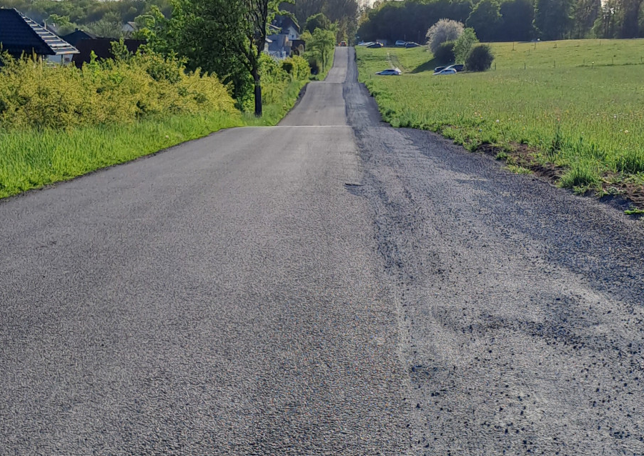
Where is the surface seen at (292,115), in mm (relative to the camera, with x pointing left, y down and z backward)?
(1908, -7429, -42414)

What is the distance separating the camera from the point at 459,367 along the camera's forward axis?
3860 millimetres

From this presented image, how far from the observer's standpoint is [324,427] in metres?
3.28

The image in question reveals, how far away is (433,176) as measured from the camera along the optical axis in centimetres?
1064

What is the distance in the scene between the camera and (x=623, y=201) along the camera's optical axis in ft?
26.8

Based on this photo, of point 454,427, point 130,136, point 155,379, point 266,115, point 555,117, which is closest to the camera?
point 454,427

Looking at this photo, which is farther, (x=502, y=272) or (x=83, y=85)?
(x=83, y=85)

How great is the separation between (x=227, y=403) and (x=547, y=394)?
1.77 metres

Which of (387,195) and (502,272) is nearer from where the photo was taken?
(502,272)

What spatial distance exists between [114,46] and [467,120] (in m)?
27.9

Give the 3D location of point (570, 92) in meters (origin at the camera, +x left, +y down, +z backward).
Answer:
(-15.98, -8.70, -40.27)

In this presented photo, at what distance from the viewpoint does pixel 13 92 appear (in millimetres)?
15181

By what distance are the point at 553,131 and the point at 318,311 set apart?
12320 millimetres

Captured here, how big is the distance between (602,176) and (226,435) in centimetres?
816

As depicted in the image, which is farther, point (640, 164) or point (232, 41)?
point (232, 41)

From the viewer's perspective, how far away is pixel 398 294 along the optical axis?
5.14 metres

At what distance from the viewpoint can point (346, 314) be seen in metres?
4.73

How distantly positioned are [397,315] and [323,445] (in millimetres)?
1704

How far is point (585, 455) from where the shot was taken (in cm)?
296

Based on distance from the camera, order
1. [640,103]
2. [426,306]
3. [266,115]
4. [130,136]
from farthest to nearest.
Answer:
[266,115], [640,103], [130,136], [426,306]

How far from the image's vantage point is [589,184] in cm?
920

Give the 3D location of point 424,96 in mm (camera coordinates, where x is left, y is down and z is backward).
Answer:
(-6206, -7941, -38246)

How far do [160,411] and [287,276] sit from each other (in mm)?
2259
